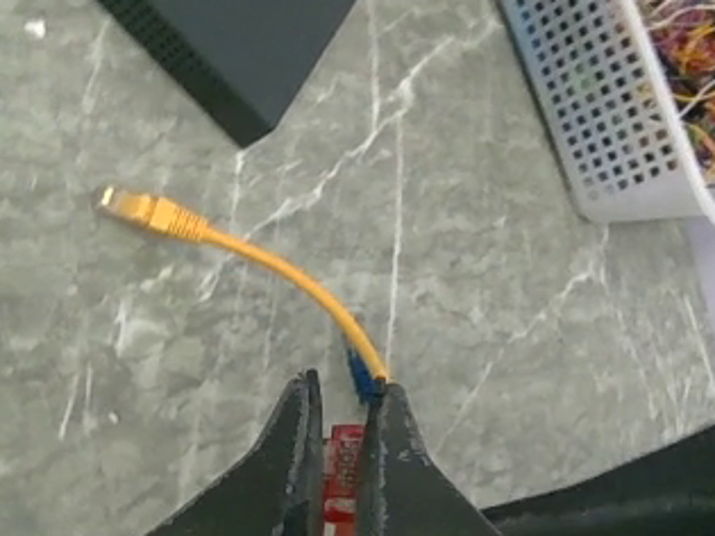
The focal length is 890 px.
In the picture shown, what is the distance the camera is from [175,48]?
0.389 m

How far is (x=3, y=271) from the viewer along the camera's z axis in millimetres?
320

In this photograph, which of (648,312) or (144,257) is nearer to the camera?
(144,257)

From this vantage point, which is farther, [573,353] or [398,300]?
[573,353]

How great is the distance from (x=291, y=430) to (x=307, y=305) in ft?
1.002

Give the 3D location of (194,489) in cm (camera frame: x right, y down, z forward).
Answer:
(-6.4, 8.7, 34.8)

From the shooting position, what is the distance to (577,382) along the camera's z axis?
0.575m

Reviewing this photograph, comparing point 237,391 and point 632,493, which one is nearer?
point 632,493

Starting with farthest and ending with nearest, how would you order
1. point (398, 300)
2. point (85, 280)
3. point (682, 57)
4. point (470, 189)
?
point (682, 57), point (470, 189), point (398, 300), point (85, 280)

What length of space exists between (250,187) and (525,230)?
0.231 m

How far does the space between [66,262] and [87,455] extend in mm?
73

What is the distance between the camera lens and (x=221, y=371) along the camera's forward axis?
0.375 metres

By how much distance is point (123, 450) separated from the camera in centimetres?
33.2

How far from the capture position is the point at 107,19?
0.387m

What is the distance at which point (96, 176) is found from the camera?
0.360 meters

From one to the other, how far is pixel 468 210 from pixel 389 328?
0.119 meters

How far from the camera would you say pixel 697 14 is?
1.909ft

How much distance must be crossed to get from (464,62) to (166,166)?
270mm

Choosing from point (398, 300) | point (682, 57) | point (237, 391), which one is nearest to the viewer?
point (237, 391)

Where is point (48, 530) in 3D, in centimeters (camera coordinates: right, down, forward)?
(-10.5, 8.9, 30.4)

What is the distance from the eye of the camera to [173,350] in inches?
14.22

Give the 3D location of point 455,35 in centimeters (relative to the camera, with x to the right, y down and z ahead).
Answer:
(6.5, -15.4, 59.3)

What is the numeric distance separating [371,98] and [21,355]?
0.261 metres
